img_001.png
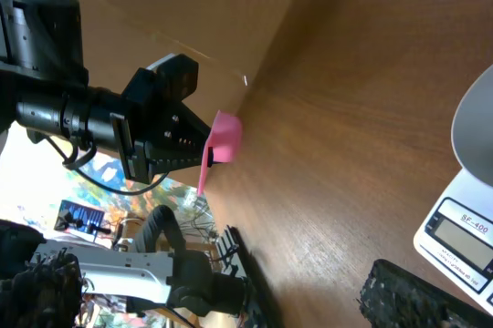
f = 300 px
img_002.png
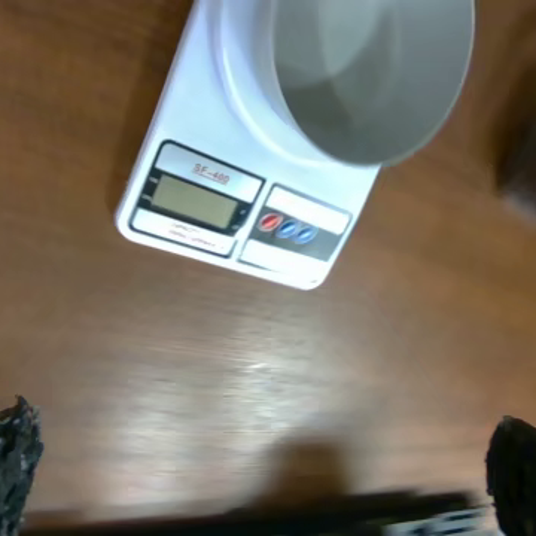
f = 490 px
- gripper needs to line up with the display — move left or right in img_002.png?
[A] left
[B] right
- [A]
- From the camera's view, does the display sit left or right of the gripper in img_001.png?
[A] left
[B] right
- [B]
